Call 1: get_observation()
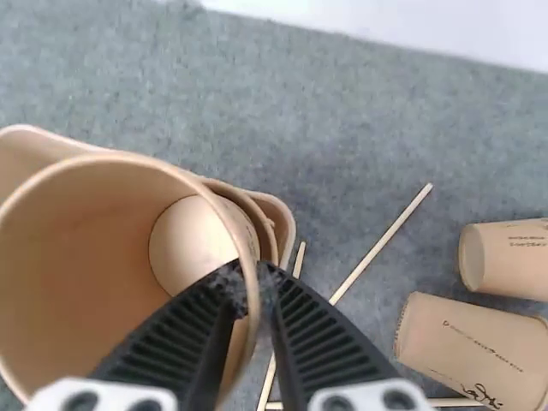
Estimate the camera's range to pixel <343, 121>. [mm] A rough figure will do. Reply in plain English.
It's roughly 363 mm from the lens.
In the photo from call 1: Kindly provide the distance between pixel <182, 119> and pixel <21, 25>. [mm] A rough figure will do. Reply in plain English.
Around 200 mm.
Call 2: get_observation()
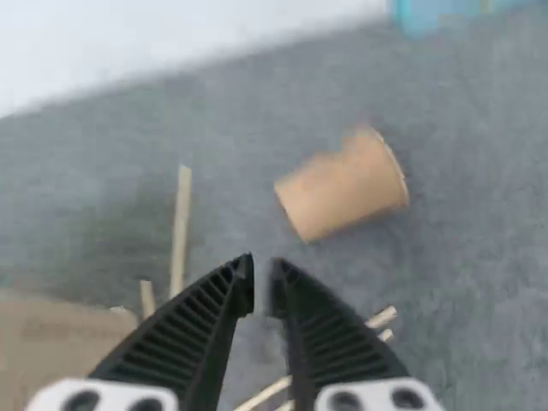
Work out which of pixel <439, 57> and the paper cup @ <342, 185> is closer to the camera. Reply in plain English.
That's the paper cup @ <342, 185>.
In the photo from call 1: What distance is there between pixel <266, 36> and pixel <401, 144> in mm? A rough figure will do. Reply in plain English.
Just about 172 mm.
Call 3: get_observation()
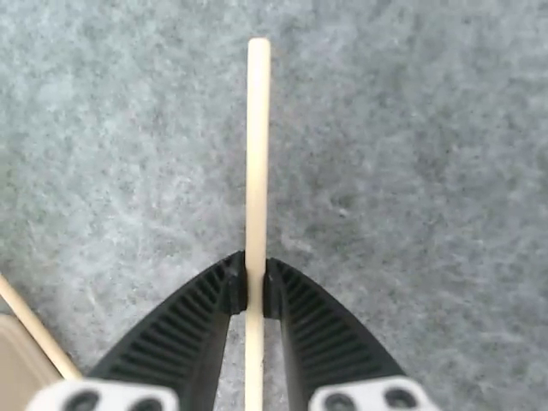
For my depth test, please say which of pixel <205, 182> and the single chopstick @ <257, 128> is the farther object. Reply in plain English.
Pixel <205, 182>, I'd say.
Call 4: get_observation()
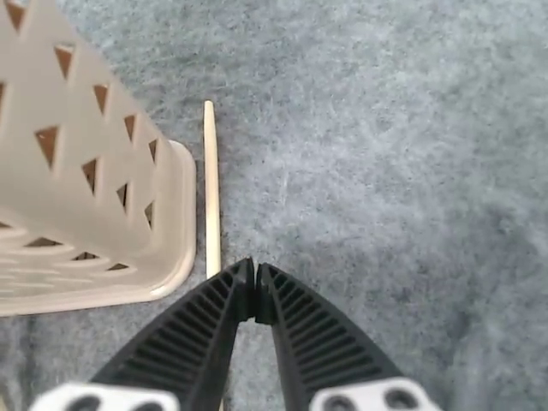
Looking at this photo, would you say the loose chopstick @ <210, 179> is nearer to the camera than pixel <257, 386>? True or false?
false
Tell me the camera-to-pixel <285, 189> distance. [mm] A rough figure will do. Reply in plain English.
About 162 mm from the camera.
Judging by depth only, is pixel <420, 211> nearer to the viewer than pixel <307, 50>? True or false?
true
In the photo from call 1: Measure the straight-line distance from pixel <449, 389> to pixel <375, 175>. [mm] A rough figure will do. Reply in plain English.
That's roughly 181 mm.
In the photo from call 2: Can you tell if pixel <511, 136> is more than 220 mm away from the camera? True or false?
true
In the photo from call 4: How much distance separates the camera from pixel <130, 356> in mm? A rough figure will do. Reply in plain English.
84 mm from the camera.
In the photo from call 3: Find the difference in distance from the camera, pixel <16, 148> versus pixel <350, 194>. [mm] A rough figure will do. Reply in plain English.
I'd say 43 mm.
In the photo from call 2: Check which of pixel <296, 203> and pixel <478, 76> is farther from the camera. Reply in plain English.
Pixel <478, 76> is further.
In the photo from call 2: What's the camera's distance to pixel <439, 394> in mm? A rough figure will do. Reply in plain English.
Depth: 284 mm.
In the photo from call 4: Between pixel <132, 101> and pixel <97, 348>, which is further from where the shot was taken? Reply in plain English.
Pixel <97, 348> is more distant.
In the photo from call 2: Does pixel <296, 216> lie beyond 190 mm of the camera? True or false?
true
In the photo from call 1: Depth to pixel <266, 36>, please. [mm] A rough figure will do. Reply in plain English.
387 mm.
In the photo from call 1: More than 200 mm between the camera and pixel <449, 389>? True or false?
true
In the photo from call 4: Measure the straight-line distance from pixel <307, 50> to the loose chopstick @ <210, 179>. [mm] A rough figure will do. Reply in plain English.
That's roughly 80 mm.
